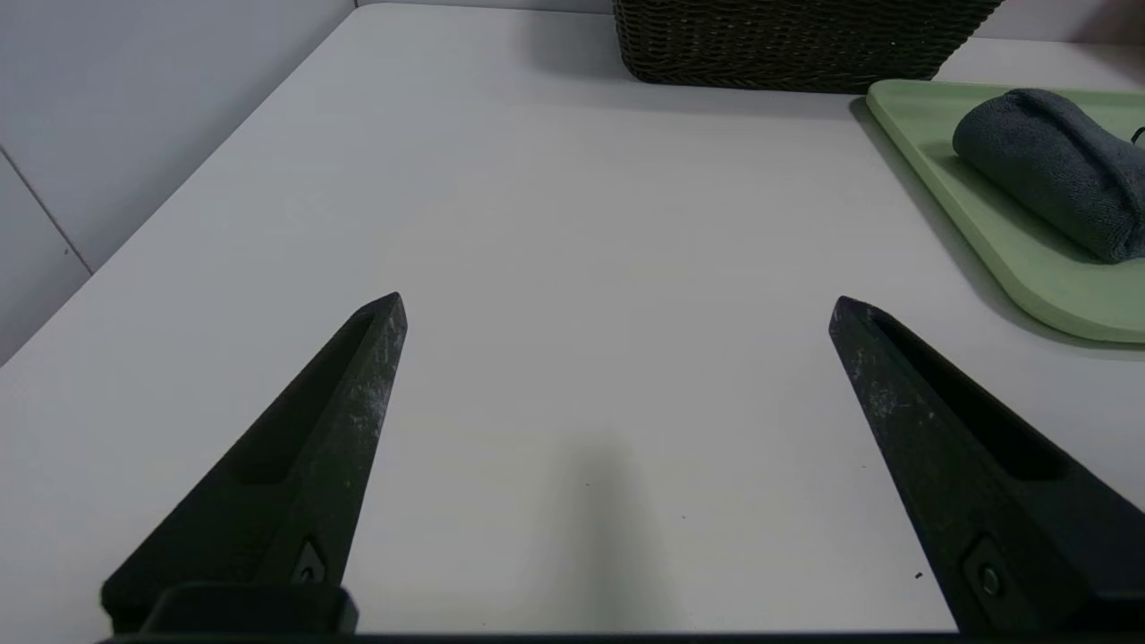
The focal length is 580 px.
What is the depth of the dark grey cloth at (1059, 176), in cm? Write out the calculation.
Actual span ≈ 5.4 cm
Edges: (1036, 212), (1096, 123)
Apparent span = √((1096 - 1036)² + (212 - 123)²) = 107 px
Depth = focal length × actual span / apparent span = 580 × 5.4 / 107 = 29.3 cm
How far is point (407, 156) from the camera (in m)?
0.345
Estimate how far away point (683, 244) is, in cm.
29.3
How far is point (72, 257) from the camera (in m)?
0.264
